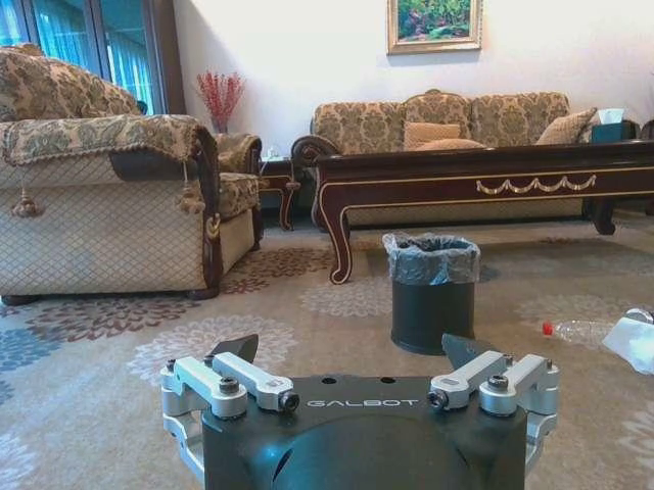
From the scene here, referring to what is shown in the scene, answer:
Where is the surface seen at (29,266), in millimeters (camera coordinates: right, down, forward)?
(-1113, 62, 1478)

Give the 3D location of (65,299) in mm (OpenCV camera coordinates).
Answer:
(-1051, 197, 1592)

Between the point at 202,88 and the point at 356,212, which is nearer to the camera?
the point at 356,212

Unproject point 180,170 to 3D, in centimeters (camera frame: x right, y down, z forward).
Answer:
(-48.4, -25.8, 130.4)

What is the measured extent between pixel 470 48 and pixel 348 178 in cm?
259.0

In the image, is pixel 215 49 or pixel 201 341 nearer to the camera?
pixel 201 341

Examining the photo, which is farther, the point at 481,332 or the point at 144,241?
the point at 144,241

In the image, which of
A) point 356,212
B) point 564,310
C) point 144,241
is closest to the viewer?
point 564,310

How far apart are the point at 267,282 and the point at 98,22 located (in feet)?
9.05

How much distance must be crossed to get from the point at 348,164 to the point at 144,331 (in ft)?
3.00

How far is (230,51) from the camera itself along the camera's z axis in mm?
3461

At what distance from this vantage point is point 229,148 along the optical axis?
2163 millimetres

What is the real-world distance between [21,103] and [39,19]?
8.075 feet

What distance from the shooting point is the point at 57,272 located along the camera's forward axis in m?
1.48

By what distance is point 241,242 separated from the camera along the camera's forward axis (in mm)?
1982

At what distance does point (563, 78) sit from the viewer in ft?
11.26

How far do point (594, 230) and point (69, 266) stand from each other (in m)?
2.75

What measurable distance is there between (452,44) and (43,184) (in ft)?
10.66

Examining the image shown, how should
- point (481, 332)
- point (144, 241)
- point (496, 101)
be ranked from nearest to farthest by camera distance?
point (481, 332)
point (144, 241)
point (496, 101)

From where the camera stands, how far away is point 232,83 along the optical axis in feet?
11.33

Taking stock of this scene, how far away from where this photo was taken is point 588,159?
151.5 centimetres

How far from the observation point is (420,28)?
3378 mm

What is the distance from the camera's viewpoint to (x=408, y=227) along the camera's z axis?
2.77 meters
